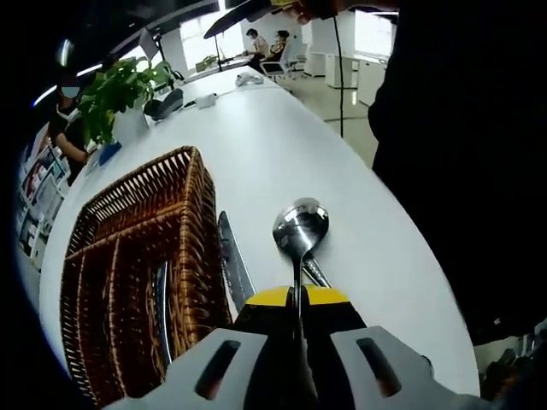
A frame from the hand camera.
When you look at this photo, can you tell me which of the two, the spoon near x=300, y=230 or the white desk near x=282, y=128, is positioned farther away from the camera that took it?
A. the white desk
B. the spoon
A
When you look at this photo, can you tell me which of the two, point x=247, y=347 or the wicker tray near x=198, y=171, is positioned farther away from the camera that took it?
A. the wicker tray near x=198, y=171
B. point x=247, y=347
A
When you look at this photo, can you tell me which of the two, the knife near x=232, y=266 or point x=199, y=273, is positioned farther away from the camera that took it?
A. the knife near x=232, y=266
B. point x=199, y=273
A
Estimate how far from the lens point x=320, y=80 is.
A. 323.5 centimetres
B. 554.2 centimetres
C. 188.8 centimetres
A
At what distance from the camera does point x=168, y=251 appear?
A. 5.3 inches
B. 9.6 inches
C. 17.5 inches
A
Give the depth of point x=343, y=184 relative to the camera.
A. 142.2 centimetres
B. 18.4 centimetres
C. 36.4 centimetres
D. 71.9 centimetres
B
